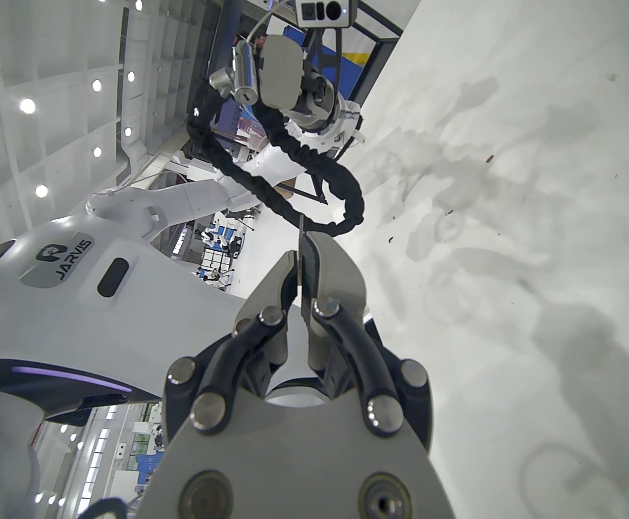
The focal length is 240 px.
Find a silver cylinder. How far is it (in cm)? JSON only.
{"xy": [245, 74], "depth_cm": 17.6}
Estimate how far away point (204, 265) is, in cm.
553.2
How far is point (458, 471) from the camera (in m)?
0.233
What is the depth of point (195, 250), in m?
5.683
